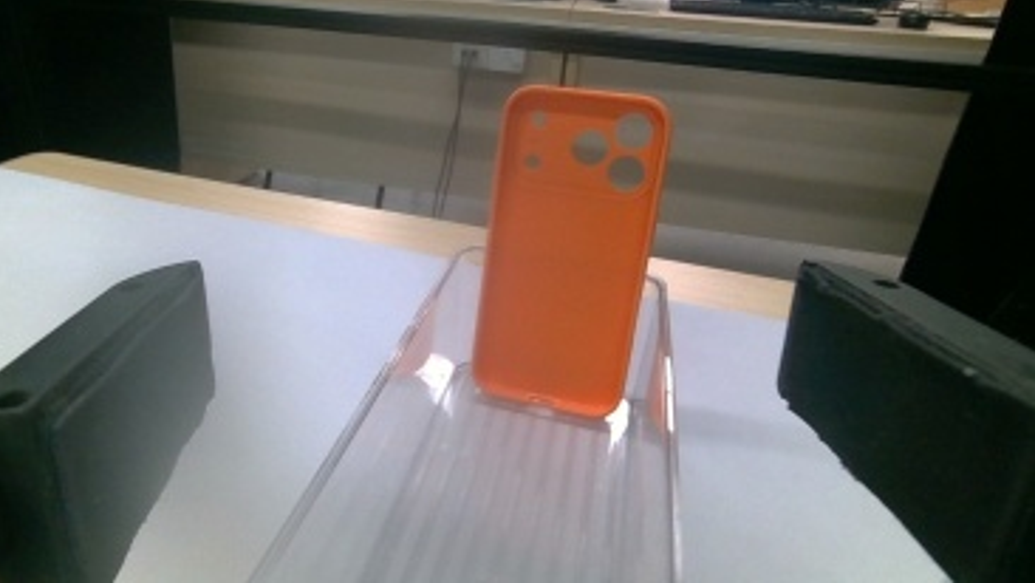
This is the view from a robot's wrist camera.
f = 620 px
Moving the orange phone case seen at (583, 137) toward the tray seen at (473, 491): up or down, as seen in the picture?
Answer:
down
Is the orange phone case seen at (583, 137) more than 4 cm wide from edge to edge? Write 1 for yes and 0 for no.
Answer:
1
